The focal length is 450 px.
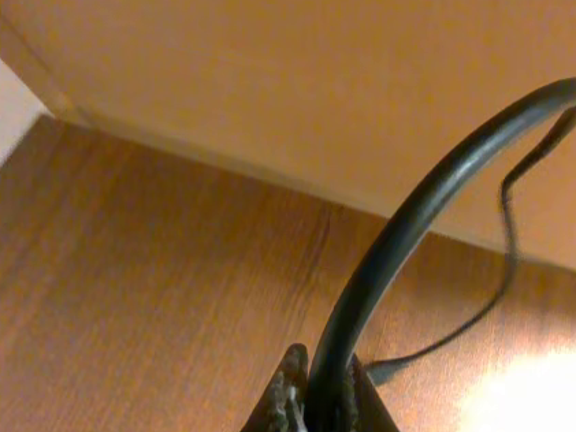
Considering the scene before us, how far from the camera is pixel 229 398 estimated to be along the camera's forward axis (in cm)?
44.2

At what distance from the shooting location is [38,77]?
21.61 inches

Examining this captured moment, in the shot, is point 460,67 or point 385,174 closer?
point 460,67

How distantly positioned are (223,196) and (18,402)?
0.947ft

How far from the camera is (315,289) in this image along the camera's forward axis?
18.93 inches

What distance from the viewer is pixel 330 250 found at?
498mm

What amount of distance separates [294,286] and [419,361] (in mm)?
150

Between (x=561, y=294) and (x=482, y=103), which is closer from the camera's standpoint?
(x=482, y=103)

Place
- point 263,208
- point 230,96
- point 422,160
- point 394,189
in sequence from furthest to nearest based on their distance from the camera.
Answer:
point 263,208
point 394,189
point 230,96
point 422,160

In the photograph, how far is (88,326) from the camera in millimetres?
483

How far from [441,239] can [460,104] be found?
22.3cm

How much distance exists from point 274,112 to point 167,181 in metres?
0.203

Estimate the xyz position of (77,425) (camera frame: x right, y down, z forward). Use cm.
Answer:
(-19.9, 20.0, 44.3)

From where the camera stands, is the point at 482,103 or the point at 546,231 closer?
the point at 482,103

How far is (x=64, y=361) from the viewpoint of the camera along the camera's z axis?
0.470m

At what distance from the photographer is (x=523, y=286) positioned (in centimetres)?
46.4

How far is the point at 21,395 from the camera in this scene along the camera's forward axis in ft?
1.508

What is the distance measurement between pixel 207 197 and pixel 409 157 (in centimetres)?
25.6

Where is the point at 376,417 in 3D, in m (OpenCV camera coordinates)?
(0.013, 0.029, 0.063)

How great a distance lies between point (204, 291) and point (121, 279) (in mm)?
94

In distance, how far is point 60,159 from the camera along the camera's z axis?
57.7cm

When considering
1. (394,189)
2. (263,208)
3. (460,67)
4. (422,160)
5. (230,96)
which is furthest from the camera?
(263,208)

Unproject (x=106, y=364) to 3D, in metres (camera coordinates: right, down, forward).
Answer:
(-0.182, 0.149, 0.465)
